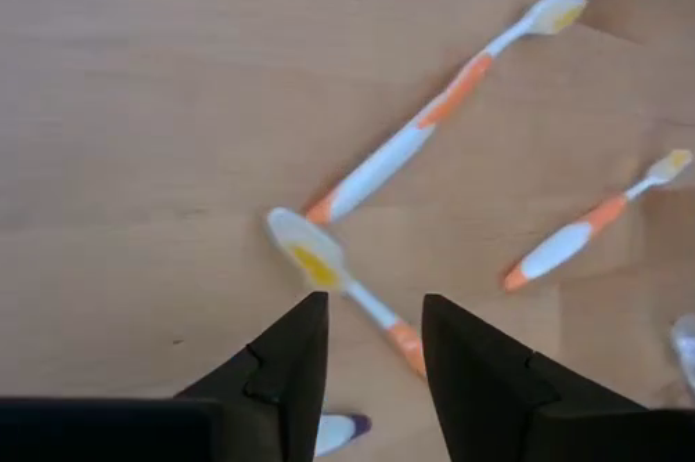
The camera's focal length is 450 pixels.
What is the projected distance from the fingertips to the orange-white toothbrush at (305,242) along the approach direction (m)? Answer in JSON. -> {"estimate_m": 0.046}
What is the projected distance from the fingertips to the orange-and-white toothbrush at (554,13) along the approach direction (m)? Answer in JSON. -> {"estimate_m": 0.145}
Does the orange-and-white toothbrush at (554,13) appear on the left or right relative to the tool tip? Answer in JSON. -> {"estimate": "right"}
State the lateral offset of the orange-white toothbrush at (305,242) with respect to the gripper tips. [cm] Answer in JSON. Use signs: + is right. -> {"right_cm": -2.0}
